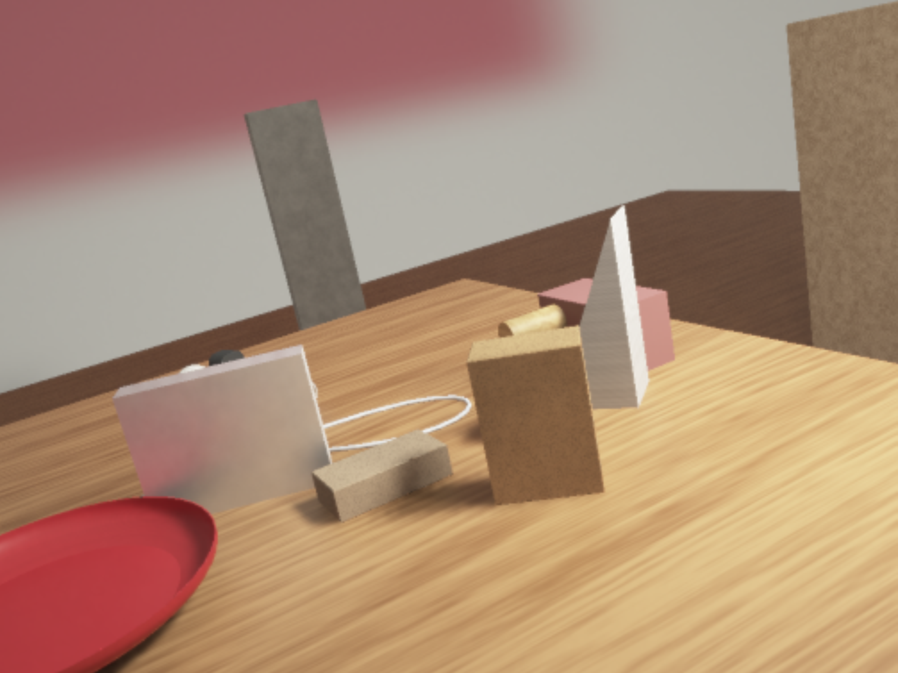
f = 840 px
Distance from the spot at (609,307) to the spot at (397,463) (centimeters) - 19.0 cm
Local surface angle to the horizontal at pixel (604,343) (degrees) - 90 deg
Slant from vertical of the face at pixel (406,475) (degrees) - 0 deg
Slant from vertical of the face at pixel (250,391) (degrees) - 0 deg
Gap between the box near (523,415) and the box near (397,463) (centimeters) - 3.6 cm
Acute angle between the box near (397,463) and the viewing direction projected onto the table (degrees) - 64 deg
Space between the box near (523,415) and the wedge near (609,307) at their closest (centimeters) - 9.2 cm
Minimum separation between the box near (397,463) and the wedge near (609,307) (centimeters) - 10.9 cm
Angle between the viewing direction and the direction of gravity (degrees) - 74 deg
